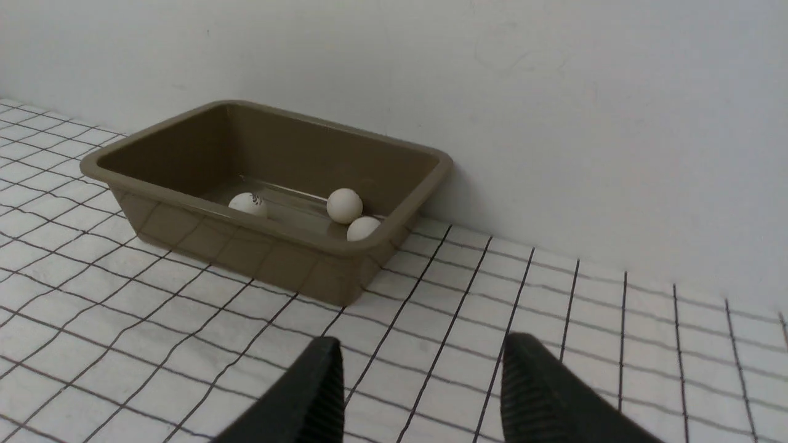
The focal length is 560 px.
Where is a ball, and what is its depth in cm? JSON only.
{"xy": [343, 205], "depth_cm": 61.7}
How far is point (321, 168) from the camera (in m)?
0.662
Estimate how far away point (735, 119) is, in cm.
48.2
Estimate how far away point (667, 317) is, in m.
0.531
